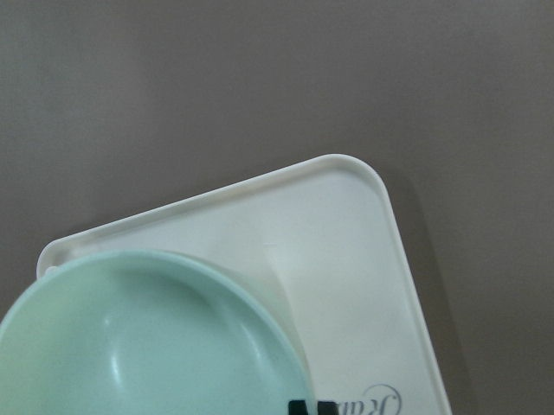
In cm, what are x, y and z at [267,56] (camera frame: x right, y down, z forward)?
(-0.7, -10.5, 28.1)

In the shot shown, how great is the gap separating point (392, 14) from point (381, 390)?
24.6 centimetres

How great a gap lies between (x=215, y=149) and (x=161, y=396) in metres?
0.168

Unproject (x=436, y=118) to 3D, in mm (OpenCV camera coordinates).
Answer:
(98, -55, 248)

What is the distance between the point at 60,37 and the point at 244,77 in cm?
17.8

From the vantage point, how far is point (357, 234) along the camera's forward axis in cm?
26.6

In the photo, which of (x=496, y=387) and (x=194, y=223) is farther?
(x=194, y=223)

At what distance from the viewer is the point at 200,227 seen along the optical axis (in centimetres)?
30.6

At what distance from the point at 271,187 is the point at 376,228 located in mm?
78

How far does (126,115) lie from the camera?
1.060ft

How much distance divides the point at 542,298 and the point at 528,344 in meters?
0.029

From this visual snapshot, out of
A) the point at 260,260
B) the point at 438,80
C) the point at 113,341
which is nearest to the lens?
the point at 113,341

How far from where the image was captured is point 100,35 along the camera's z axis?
12.84 inches

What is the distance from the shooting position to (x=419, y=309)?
0.253 metres

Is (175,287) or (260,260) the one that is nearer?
(175,287)

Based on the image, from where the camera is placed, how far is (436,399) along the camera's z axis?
0.843ft

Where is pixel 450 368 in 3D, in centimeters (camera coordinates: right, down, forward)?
(11.0, 10.4, 25.5)

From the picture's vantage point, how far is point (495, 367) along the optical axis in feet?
0.807

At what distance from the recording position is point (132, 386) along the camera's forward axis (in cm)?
22.1

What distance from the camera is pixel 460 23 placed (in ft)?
0.789

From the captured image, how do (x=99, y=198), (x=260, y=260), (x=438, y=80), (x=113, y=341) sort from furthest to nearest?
(x=99, y=198) > (x=260, y=260) > (x=438, y=80) > (x=113, y=341)

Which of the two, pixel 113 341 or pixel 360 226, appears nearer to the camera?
pixel 113 341

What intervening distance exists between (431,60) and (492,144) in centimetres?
6.3
